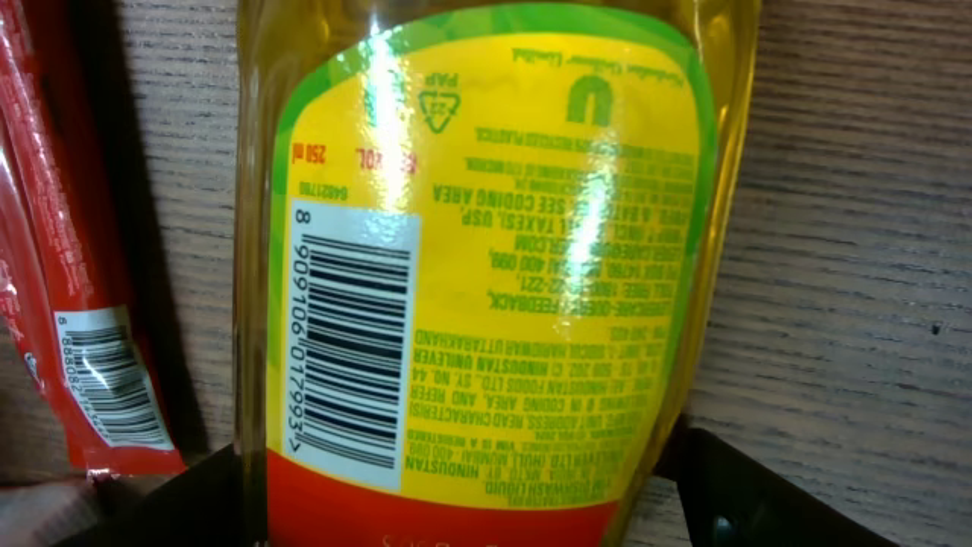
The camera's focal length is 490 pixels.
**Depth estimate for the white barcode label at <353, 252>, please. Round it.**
Depth: 0.06 meters.

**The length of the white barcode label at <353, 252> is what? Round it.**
My estimate is 0.03 meters.

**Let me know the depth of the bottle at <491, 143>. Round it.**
The camera is 0.06 meters from the bottle at <491, 143>.

